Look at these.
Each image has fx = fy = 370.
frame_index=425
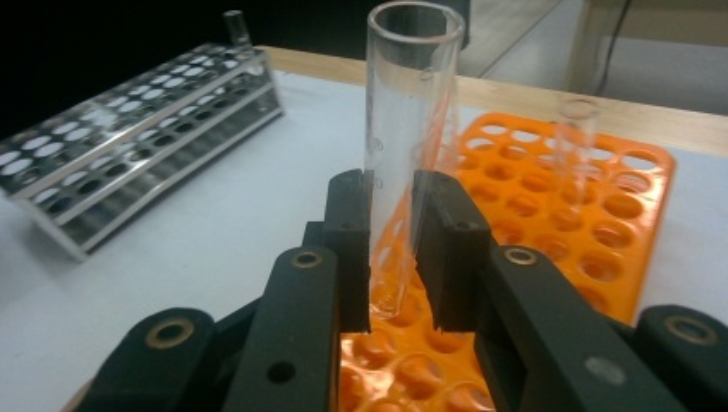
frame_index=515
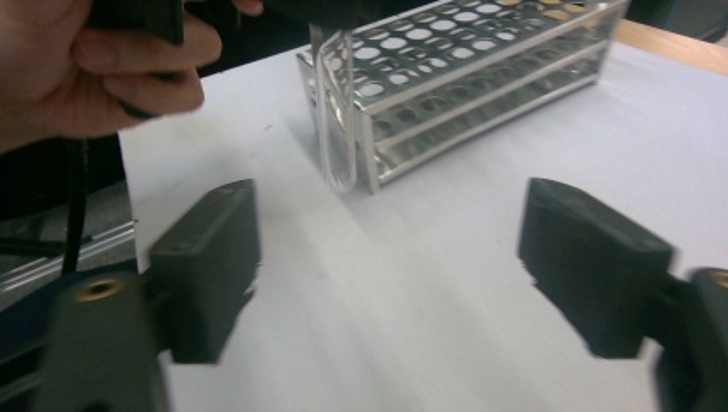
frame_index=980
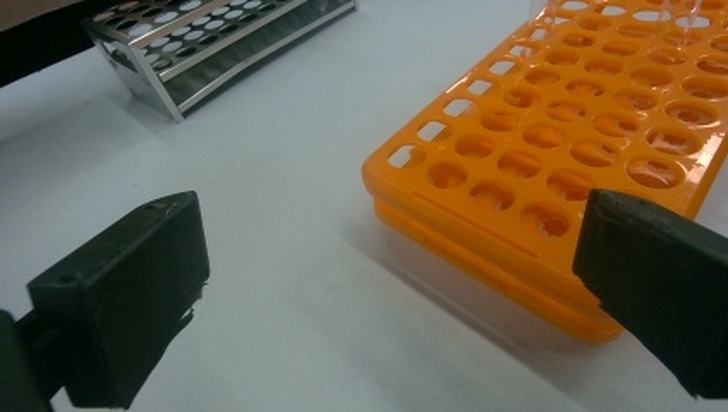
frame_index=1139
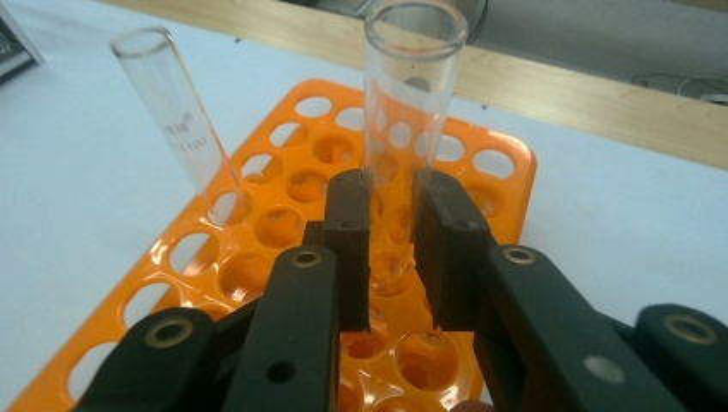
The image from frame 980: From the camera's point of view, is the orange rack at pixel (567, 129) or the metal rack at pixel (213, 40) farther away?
the metal rack
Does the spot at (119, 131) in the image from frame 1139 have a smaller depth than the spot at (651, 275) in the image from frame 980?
no
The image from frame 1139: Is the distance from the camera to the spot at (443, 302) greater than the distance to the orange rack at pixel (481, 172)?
no
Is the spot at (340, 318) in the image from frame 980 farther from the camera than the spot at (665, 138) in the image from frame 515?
no
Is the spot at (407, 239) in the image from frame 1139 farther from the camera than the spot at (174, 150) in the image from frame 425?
no
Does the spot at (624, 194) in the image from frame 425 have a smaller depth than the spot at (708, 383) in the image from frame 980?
no
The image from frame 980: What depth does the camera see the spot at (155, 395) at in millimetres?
171 mm
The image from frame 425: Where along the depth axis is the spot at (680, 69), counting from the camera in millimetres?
1665 mm
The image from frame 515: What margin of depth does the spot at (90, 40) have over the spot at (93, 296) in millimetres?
116 mm
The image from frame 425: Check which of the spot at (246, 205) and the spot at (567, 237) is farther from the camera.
the spot at (246, 205)
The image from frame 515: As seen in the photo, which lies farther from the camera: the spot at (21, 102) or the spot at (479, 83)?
the spot at (479, 83)
